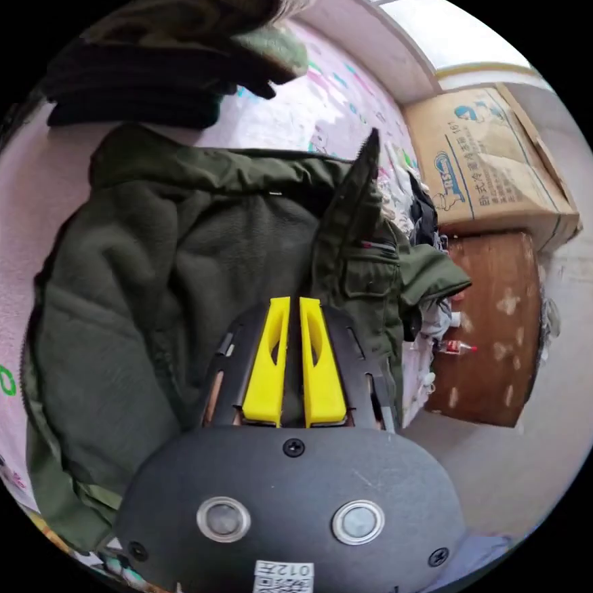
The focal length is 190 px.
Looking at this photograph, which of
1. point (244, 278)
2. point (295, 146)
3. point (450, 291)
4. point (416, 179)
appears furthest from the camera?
point (416, 179)

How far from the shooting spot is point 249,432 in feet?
0.159

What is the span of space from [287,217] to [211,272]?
0.142 m

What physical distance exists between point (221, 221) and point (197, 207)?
3.6 cm

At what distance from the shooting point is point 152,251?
6.53 inches

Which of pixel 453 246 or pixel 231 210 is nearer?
pixel 231 210

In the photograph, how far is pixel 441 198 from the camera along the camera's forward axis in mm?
899

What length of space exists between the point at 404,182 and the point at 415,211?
0.477 feet

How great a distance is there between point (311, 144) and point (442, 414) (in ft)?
5.258

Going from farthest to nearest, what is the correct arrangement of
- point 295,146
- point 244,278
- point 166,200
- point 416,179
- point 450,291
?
point 416,179, point 450,291, point 295,146, point 244,278, point 166,200

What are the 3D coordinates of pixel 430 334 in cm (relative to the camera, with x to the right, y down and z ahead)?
(61.8, 16.7, 74.7)

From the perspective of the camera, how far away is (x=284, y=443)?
47mm

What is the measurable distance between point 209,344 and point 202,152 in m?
0.245

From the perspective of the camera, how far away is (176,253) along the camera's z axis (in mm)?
187

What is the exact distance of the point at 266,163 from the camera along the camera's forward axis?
0.252 m

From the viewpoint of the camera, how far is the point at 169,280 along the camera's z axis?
18.8 centimetres

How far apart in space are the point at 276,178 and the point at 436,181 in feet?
4.151

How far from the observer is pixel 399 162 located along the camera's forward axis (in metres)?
0.693

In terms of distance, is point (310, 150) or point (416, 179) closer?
point (310, 150)

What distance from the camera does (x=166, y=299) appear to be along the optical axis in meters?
0.183

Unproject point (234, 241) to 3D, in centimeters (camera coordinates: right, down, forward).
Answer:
(-8.0, -7.2, 23.5)

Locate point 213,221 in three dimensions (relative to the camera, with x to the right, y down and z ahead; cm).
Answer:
(-10.2, -9.4, 21.3)

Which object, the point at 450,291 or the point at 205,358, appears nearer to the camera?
the point at 205,358
